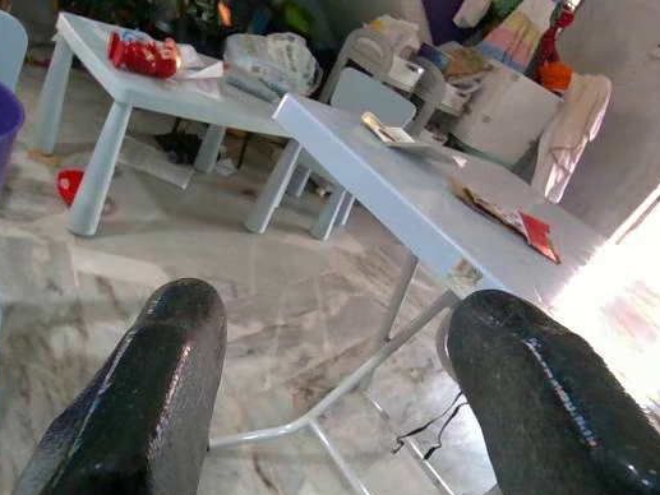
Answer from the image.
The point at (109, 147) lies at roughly 50.6 in from the camera.
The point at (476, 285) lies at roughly 20.4 in from the camera.
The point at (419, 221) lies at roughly 22.3 in from the camera.
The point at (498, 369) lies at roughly 3.3 in from the camera.
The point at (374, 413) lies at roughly 54.4 in from the camera.
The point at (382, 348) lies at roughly 41.1 in from the camera.
